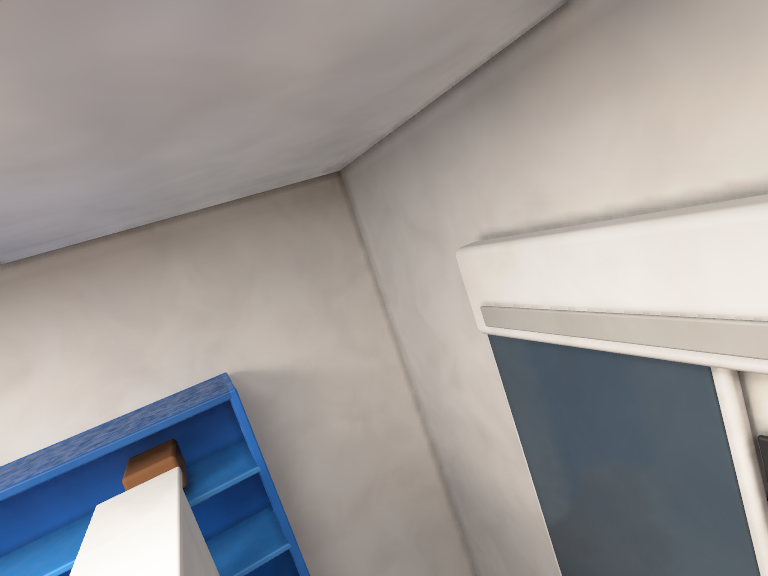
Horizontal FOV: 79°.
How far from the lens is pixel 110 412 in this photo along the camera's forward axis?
2275 mm

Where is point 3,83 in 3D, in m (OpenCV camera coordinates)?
(-0.556, -0.299, 0.675)

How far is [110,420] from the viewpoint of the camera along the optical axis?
2.221 metres

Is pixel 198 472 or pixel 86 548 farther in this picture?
pixel 198 472

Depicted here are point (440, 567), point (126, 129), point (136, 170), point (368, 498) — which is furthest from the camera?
point (440, 567)

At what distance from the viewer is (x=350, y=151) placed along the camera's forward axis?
2.227 meters

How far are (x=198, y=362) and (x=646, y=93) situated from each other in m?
2.260

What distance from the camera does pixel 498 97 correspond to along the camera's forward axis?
144.7 centimetres

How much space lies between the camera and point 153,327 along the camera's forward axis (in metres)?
2.353

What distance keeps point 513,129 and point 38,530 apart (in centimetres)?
261.2

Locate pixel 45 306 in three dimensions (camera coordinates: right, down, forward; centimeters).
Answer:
(-159.0, 8.7, 216.9)

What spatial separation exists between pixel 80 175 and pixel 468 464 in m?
2.301

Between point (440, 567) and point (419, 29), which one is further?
point (440, 567)

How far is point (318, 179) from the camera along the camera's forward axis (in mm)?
2705

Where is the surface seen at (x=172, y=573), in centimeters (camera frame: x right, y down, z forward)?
(-53.3, 71.9, 116.4)

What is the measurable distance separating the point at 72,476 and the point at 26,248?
41.81 inches

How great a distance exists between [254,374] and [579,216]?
1.897m

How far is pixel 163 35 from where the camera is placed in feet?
2.266

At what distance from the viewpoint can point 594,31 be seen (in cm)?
110.5

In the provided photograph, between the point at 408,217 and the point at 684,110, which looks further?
the point at 408,217

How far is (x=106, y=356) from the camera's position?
2.269 meters

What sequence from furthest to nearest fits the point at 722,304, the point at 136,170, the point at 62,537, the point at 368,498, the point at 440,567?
the point at 440,567
the point at 368,498
the point at 62,537
the point at 136,170
the point at 722,304

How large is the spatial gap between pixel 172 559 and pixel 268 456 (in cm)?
138.0
